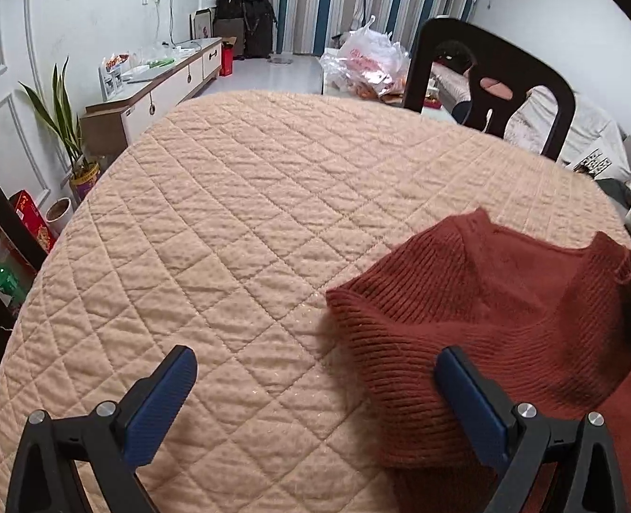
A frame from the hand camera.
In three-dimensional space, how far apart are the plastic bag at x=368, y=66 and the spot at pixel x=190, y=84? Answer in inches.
53.2 inches
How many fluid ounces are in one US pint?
16 fluid ounces
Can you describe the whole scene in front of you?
A round table with a quilted, light peach cover fills most of the view, and a rust-red ribbed knit garment lies on it to the right. Behind it are a dark chair back, a clear plastic bag with things inside, and a long low cabinet along the left wall. A potted plant with long green leaves stands near the cabinet, and striped curtains hang at the back.
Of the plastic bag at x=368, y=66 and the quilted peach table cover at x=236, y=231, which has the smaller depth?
the quilted peach table cover
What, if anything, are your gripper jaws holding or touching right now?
A rust-red knitted garment
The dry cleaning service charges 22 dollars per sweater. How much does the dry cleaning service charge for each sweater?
It charges 22 dollars per sweater.
